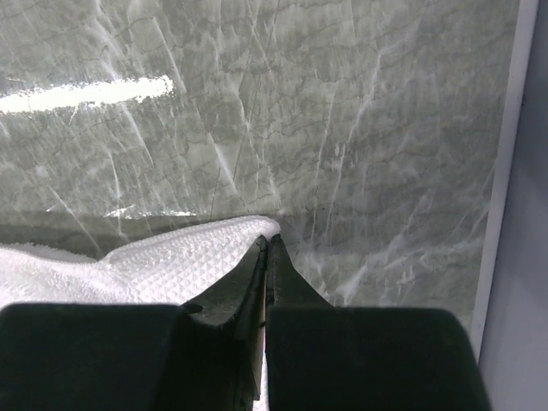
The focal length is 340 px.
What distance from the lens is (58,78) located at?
130mm

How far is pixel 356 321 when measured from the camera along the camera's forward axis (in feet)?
0.107

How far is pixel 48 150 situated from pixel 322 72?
116mm

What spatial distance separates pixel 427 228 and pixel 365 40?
83 mm

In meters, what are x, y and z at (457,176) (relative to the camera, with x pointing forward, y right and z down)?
(0.138, 0.076, -0.012)

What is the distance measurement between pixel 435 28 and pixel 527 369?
0.552ft

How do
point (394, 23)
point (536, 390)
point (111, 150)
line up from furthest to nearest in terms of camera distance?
1. point (536, 390)
2. point (111, 150)
3. point (394, 23)

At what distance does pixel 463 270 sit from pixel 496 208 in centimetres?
3.2

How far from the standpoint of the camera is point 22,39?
125 mm

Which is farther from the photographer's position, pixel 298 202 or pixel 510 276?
pixel 510 276

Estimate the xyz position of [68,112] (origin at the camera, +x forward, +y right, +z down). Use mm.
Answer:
(135, -81, -37)

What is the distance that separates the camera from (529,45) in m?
0.121

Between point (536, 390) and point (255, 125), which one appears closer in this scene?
point (255, 125)

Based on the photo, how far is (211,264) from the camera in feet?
0.506

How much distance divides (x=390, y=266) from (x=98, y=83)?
0.474 ft

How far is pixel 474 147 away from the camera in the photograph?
0.133m

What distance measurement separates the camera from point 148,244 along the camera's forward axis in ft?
0.501

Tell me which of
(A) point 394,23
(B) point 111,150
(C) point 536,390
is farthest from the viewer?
(C) point 536,390

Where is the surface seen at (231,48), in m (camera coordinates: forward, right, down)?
(0.123, -0.016, -0.057)

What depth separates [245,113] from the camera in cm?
13.2

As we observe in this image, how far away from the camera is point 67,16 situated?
0.399ft

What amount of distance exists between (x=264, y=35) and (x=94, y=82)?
67 mm

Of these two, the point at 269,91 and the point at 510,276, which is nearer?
the point at 269,91
